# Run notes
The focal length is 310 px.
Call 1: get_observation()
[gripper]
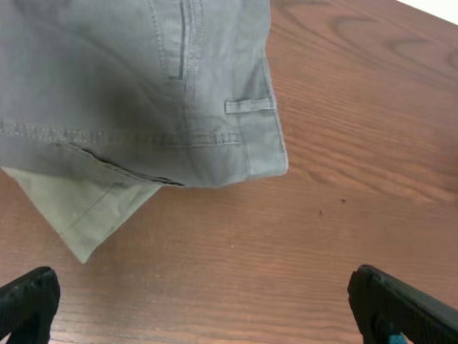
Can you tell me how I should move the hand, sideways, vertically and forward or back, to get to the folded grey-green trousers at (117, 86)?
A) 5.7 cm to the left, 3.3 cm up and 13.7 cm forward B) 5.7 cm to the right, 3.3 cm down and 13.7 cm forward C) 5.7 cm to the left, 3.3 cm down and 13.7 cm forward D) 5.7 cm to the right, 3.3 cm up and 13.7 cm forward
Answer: A
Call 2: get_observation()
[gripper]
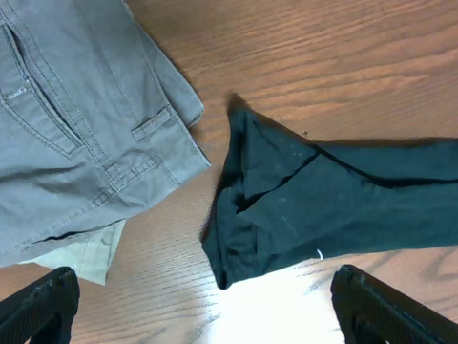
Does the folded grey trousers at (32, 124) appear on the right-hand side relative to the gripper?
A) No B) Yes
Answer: A
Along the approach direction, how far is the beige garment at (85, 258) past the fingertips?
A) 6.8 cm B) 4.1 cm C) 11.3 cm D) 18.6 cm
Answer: D
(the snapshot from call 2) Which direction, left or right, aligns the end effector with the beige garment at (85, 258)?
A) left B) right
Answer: A
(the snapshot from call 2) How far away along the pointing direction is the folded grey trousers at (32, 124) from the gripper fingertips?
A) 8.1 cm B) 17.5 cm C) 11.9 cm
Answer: B
